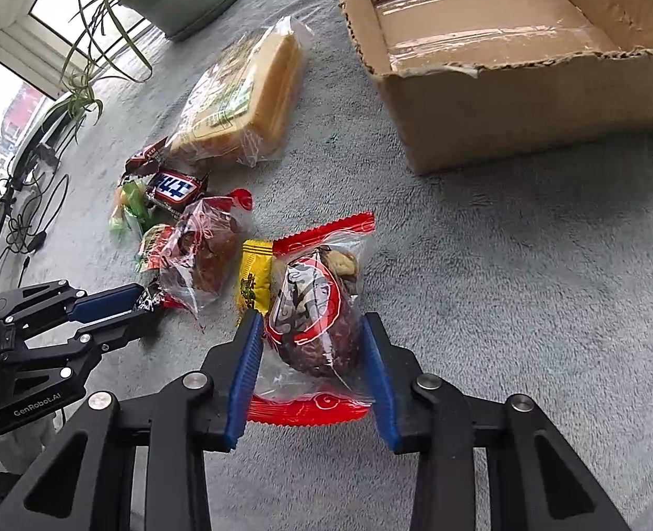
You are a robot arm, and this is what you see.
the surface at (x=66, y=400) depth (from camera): 0.112 metres.
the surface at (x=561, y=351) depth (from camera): 0.097 metres.
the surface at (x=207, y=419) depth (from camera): 0.069 metres.
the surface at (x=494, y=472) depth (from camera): 0.063 metres.
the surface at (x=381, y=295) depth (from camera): 0.137 metres.
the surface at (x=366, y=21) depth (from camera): 0.136 metres.
